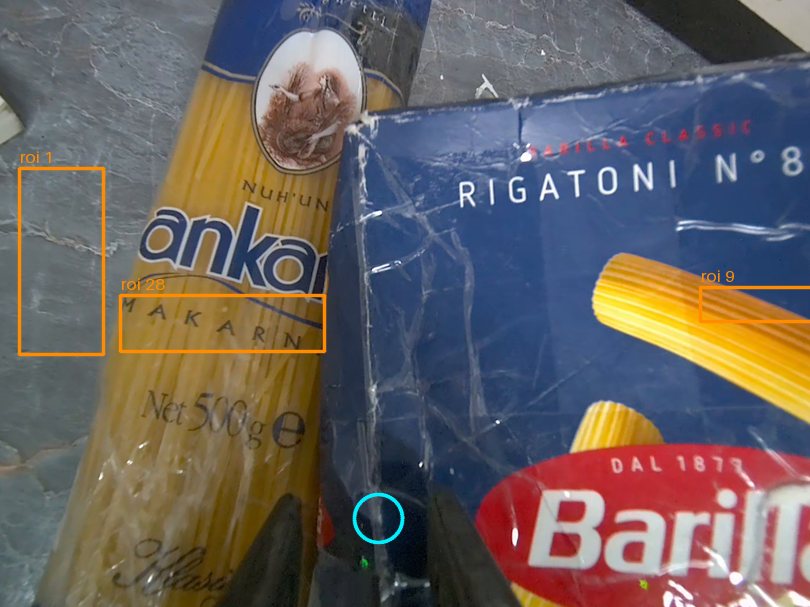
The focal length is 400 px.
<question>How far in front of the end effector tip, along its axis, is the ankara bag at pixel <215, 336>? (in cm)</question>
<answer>Approximately 4 cm</answer>
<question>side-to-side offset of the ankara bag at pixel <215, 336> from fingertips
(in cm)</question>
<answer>Left 4 cm</answer>
